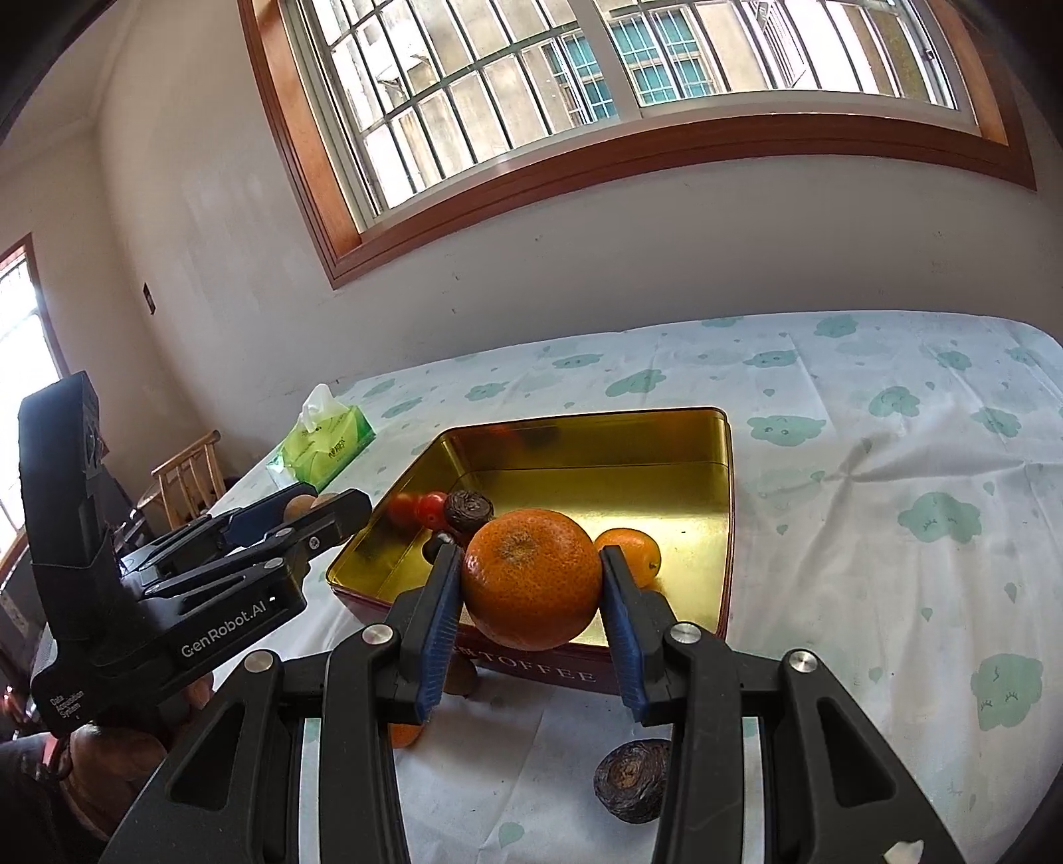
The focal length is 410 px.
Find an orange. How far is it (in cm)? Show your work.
Location: (533, 568)
Edges: (462, 580), (601, 580)
Size in the image = 601 - 462 = 139 px
Physical size ~ 3.7 cm
Distance from the camera = focal length * physical size / size in the image = 410 * 3.7 / 139 = 10.9 cm
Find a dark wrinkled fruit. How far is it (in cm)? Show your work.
Location: (466, 511)
Edges: (450, 526), (482, 494)
Size in the image = sqrt((482 - 450)**2 + (526 - 494)**2) = 45 px
Physical size ~ 3.5 cm
Distance from the camera = focal length * physical size / size in the image = 410 * 3.5 / 45 = 31.9 cm
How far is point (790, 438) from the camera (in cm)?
26.9
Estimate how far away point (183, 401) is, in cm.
210.0
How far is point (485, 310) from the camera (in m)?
0.771
